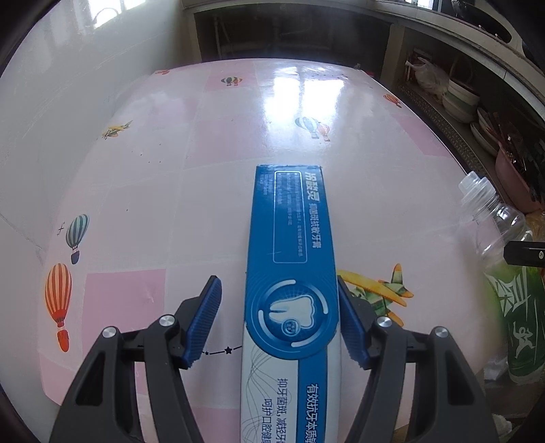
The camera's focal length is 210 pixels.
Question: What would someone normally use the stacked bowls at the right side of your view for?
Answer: They are normally used for holding and serving food.

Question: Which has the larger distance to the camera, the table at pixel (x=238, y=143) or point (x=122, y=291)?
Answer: The table at pixel (x=238, y=143)

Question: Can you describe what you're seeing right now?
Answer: Your black gripper fingers are on either side of a long blue and white box with Chinese writing, above a pale pink and white surface printed with balloons and planes, with a green bottle and some bowls off to the right.

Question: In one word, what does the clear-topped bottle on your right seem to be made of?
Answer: Plastic

